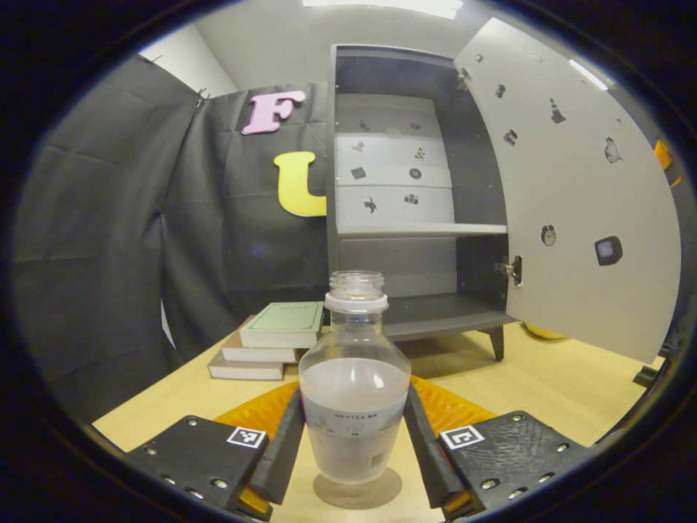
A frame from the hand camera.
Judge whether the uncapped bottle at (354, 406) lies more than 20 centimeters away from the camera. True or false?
false
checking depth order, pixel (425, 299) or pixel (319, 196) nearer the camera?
pixel (425, 299)
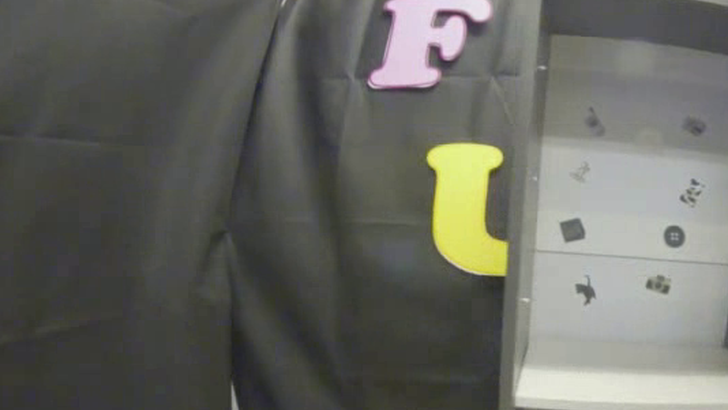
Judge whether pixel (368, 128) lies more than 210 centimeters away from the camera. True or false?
false
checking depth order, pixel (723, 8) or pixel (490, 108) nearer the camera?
pixel (723, 8)
